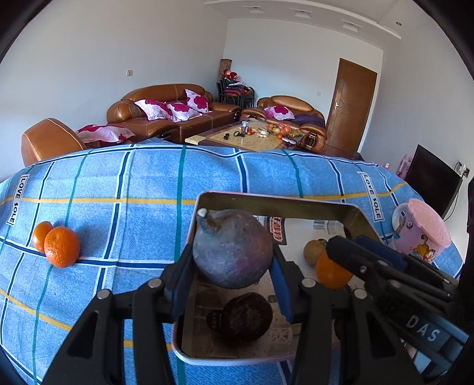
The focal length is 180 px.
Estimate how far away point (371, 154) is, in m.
2.64
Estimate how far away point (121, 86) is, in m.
1.68
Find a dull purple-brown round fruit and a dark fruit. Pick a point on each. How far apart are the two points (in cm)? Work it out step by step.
Dull purple-brown round fruit: pixel (233, 250), depth ~ 8.7 cm
Dark fruit: pixel (246, 317), depth ~ 10.4 cm
Gap across the image ~ 5.5 cm
Depth gap = 10.4 - 8.7 = 1.7 cm
Straight-line distance = sqrt(gap across the image**2 + depth gap**2) = sqrt(5.5**2 + 1.7**2) = 5.8 cm
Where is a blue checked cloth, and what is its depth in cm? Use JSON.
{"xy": [127, 199], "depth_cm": 19.0}
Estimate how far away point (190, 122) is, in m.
2.03
